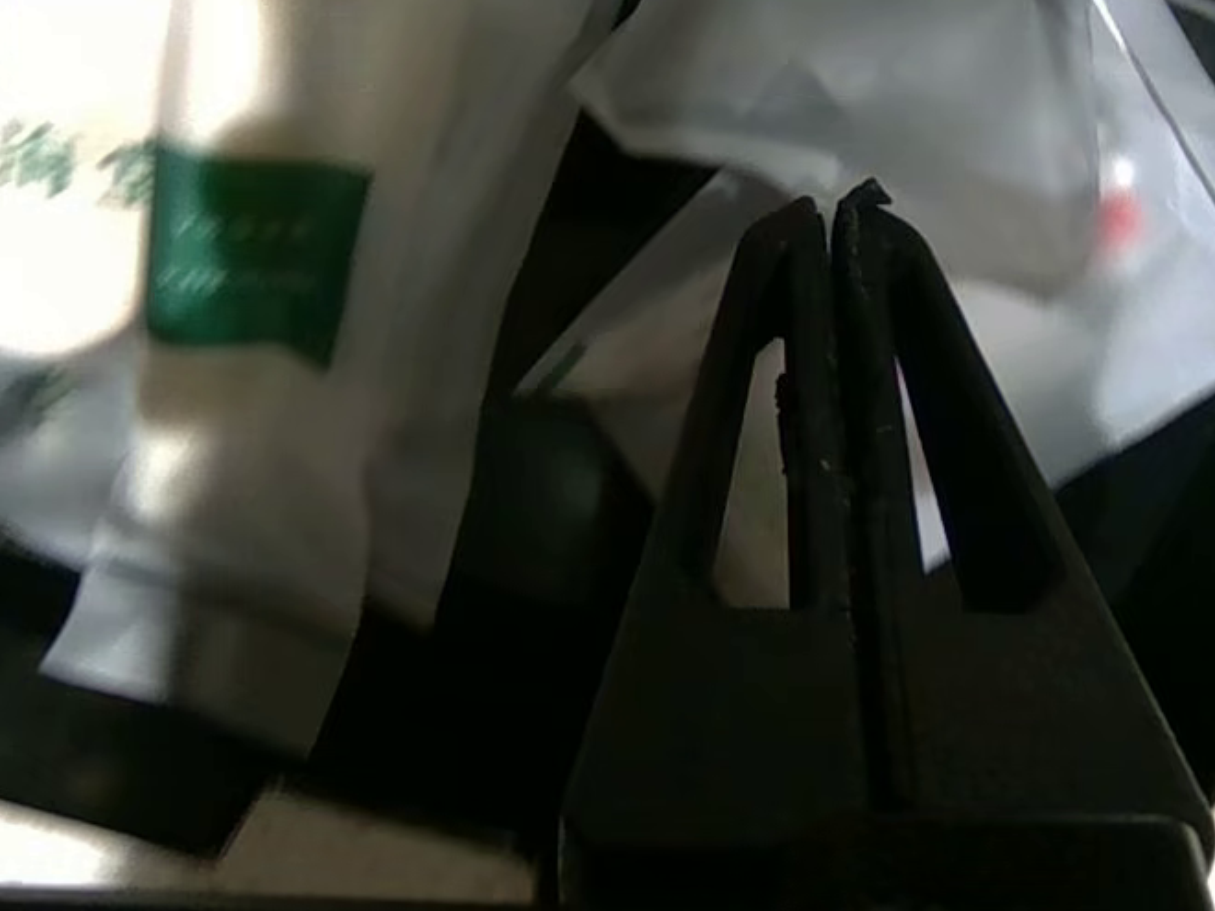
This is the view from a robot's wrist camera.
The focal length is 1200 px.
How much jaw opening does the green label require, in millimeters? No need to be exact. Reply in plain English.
Looks like 24 millimetres.
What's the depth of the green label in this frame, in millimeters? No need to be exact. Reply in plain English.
I'd say 150 millimetres.
